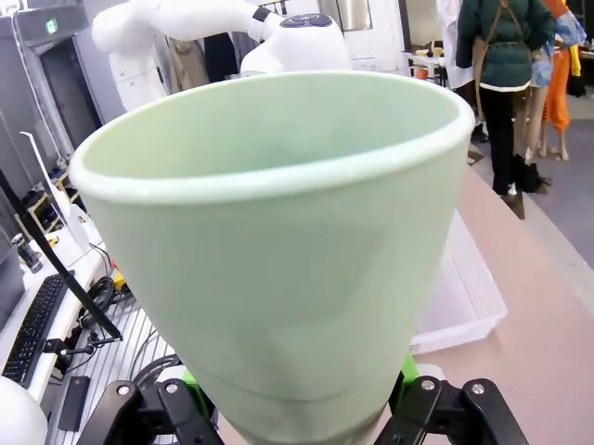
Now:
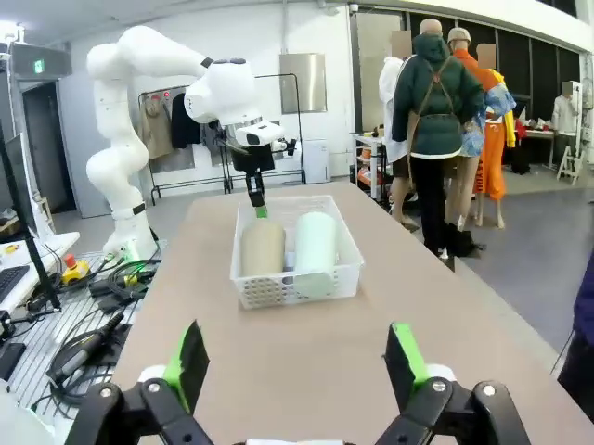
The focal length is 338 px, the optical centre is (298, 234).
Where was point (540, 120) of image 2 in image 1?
[593, 41]
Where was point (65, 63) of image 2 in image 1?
[79, 17]
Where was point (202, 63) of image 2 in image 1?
[255, 15]
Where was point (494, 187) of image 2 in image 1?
[558, 117]
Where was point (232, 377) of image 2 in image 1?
out of view
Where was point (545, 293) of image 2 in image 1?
out of view
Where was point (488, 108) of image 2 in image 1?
[557, 36]
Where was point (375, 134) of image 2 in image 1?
[430, 54]
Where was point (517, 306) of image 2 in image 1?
[586, 255]
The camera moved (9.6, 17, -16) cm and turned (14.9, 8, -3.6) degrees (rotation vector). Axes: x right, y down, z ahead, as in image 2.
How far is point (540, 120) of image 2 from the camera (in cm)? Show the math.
Match in image 1: (593, 41)
Lens distortion: too large to triangulate
Estimated depth ≈ 393.4 cm
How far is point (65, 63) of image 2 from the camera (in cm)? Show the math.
Match in image 1: (79, 17)
Lens distortion: too large to triangulate
Estimated depth ≈ 335.8 cm
